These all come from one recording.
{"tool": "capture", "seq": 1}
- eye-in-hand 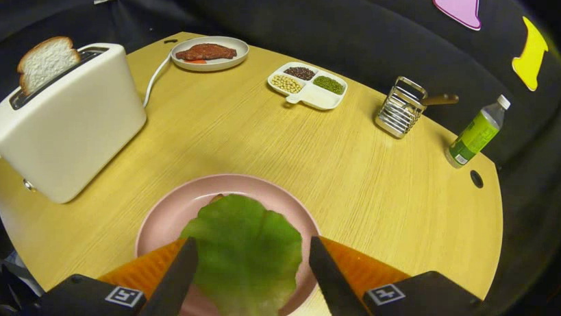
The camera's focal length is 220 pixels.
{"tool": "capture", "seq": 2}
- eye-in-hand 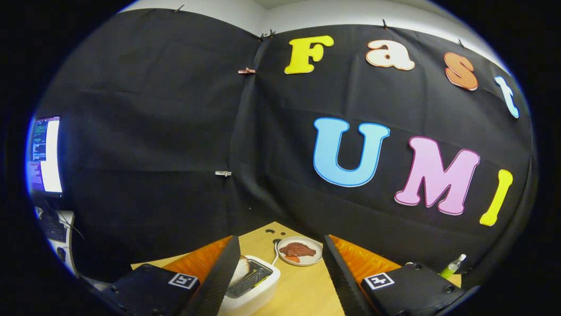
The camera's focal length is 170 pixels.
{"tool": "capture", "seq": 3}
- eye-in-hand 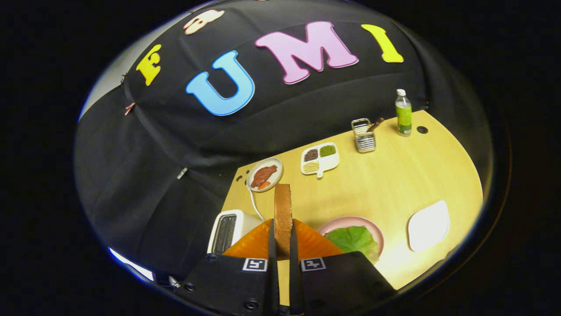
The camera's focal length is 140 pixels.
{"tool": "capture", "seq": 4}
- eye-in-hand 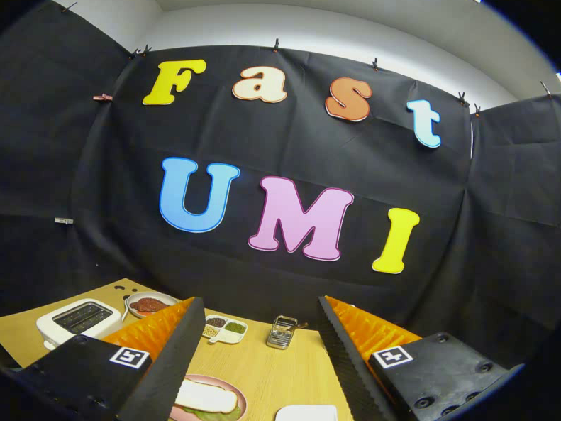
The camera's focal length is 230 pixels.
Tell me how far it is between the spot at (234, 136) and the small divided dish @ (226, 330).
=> The distance is about 811 millimetres.
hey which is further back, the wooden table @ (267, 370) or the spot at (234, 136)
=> Looks like the spot at (234, 136).
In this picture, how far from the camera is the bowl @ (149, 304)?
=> 685 millimetres, roughly.
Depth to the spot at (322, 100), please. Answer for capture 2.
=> Close to 768 millimetres.
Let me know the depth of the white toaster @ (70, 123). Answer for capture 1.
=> It's about 175 millimetres away.
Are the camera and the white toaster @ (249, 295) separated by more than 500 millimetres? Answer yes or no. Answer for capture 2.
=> No.
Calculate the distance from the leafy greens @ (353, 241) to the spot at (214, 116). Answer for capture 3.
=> Straight line: 801 millimetres.
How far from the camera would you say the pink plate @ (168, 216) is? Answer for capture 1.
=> Its depth is about 225 millimetres.
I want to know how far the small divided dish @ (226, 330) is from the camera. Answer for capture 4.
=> About 659 millimetres.
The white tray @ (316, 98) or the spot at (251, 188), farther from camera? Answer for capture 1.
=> My answer is the white tray @ (316, 98).
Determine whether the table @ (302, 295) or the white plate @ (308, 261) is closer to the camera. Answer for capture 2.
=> Closer: the table
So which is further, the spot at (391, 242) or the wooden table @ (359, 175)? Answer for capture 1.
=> The wooden table @ (359, 175) is the more distant one.
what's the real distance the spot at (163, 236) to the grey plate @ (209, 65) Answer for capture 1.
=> Roughly 410 millimetres.
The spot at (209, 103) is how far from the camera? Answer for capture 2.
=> 861 millimetres from the camera.
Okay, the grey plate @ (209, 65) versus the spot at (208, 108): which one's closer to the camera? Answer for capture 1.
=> The spot at (208, 108), it seems.
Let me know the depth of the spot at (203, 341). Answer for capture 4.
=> Maybe 583 millimetres.
